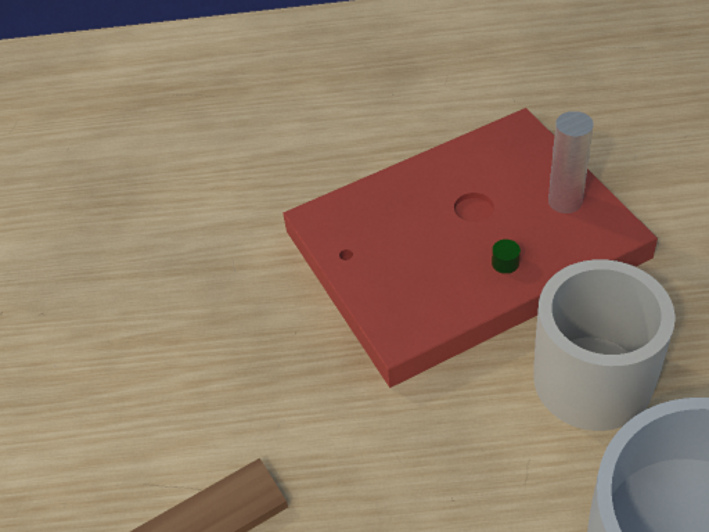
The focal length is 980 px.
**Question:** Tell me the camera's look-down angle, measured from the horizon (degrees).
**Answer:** Approx. 50 degrees

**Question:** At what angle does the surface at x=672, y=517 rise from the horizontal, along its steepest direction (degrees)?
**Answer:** Approx. 0 degrees

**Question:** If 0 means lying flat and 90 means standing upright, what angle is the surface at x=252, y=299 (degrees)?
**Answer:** Approx. 0 degrees

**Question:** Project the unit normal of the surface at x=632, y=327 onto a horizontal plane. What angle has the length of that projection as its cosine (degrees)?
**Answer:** Approx. 1 degree

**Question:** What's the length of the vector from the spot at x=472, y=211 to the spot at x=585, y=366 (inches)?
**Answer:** Approx. 4 inches

